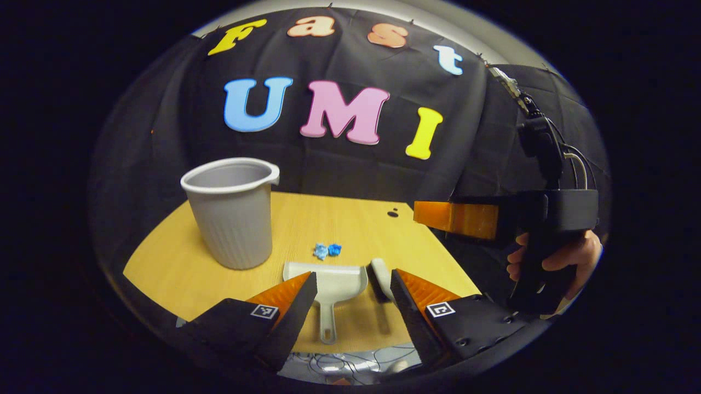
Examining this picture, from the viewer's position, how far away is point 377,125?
0.570 m

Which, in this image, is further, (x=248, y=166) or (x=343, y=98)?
(x=343, y=98)

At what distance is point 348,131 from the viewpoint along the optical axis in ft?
1.899

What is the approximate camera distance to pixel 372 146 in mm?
624

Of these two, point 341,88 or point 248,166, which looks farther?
point 341,88

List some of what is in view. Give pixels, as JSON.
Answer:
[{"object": "grey ribbed garbage bin", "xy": [230, 210]}, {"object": "wooden table", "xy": [164, 262]}, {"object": "small pale broom", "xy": [379, 272]}, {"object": "pale dustpan", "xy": [335, 282]}]

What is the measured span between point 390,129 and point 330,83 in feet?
0.970

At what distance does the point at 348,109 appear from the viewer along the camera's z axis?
1.739ft

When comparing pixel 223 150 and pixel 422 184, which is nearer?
pixel 223 150

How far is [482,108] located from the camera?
0.540 metres

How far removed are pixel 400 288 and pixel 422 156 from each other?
2.215 feet

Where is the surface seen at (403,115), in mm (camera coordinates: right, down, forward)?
(202, -355, 563)

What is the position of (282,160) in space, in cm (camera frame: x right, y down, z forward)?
(-25.9, -16.5, 61.2)

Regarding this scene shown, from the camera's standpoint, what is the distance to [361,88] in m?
0.488

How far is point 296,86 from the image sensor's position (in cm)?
45.7

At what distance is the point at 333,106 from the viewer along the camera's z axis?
0.519 metres

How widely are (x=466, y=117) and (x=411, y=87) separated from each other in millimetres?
311

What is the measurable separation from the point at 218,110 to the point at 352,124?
0.526 m
